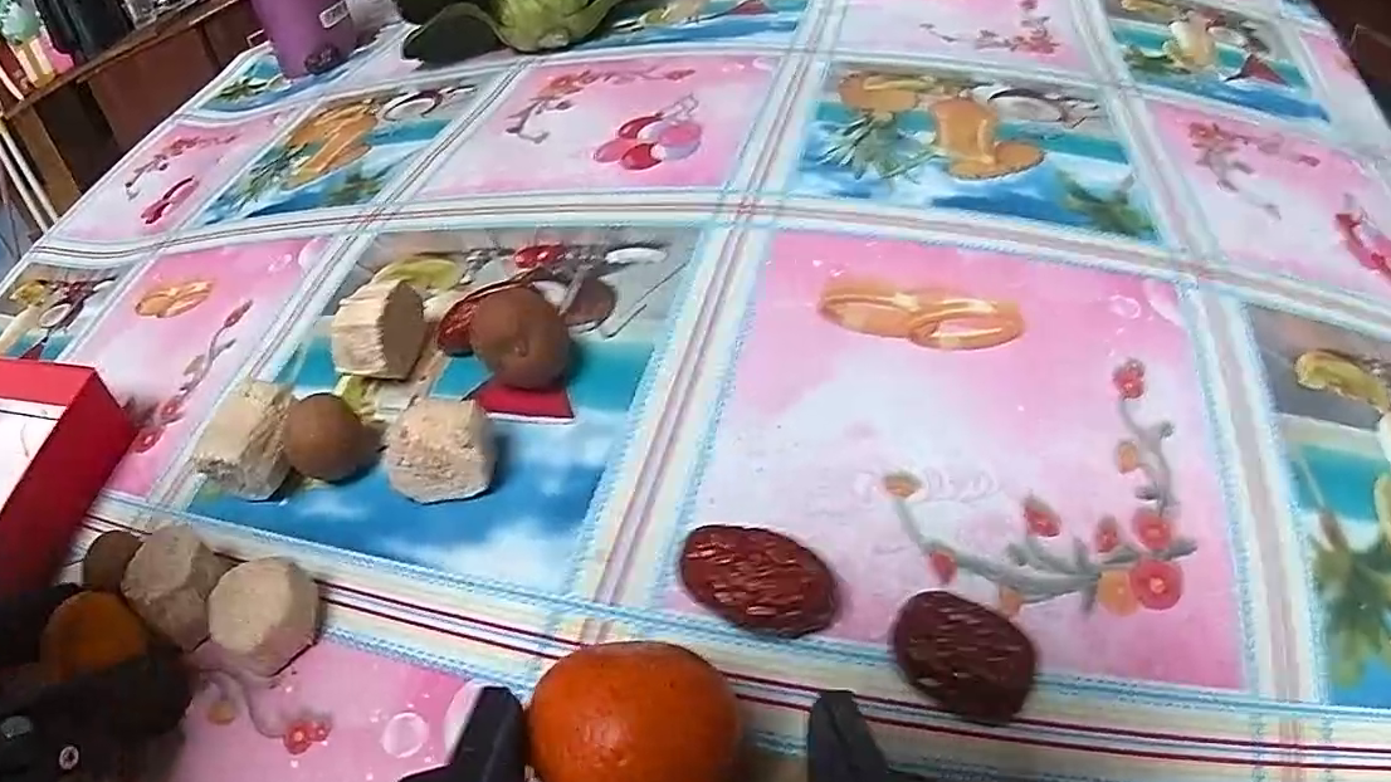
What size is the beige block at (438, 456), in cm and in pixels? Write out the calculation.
Actual size ≈ 2.4 cm
Edge pixels: (438, 399), (438, 501)
Size in the image = 501 − 399 = 102 px
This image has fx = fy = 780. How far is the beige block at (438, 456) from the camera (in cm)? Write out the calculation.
Depth = focal length × actual size / size in the image = 780 × 2.4 / 102 = 18.4 cm
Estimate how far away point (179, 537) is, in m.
0.164
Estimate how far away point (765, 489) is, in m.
0.167
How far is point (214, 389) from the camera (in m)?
0.228
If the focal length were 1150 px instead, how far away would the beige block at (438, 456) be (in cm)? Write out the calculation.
Depth = focal length × actual size / size in the image = 1150 × 2.4 / 102 = 27.1 cm
